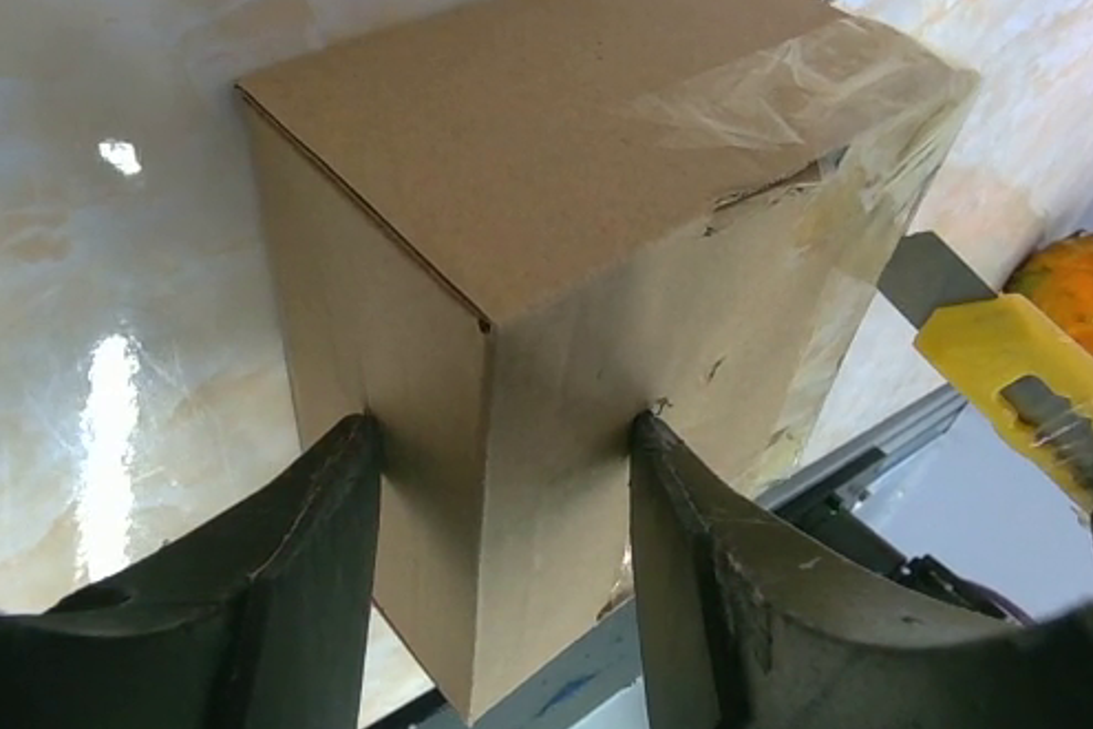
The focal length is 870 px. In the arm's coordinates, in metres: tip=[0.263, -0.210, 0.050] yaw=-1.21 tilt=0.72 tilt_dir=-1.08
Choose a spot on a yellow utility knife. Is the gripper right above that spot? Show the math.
Yellow utility knife: at (1056, 407)
Where the gripper would land: (502, 437)
Gap right in the image ≈ 0.080 m
Gap up in the image ≈ -0.001 m
Image right, in the arm's axes = (cos(yaw), sin(yaw)) = (cos(-1.21), sin(-1.21)) = (0.353, -0.936)
Image up, in the arm's axes = (-sin(yaw), cos(yaw)) = (0.936, 0.353)
Move = gap right * image right + gap up * image up = 0.080 * (0.353, -0.936) + (-0.001) * (0.936, 0.353) = (0.027, -0.075) m
New position = tip + move = (0.263, -0.210) + (0.027, -0.075) = (0.290, -0.285) m
Distance to move = sqrt(0.027^2 + (-0.075)^2) = 0.080 m
Lined up (within 0.02 m)? 0.080 >= 0.02, so no
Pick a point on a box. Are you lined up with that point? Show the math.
Box: at (597, 197)
Where the gripper would land: (502, 437)
Gap right in the image ≈ 0.007 m
Gap up in the image ≈ 0.054 m
Image right, in the arm's axes = (cos(yaw), sin(yaw)) = (cos(-1.21), sin(-1.21)) = (0.353, -0.936)
Image up, in the arm's axes = (-sin(yaw), cos(yaw)) = (0.936, 0.353)
Move = gap right * image right + gap up * image up = 0.007 * (0.353, -0.936) + 0.054 * (0.936, 0.353) = (0.053, 0.013) m
New position = tip + move = (0.263, -0.210) + (0.053, 0.013) = (0.316, -0.197) m
Distance to move = sqrt(0.053^2 + 0.013^2) = 0.055 m
Lined up (within 0.02 m)? 0.055 >= 0.02, so no
